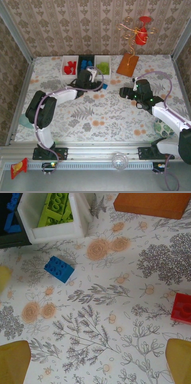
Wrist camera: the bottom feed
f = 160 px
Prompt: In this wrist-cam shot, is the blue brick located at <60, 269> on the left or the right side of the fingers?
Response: I'd say left.

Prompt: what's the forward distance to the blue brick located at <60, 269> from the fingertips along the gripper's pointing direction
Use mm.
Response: Estimated 198 mm.

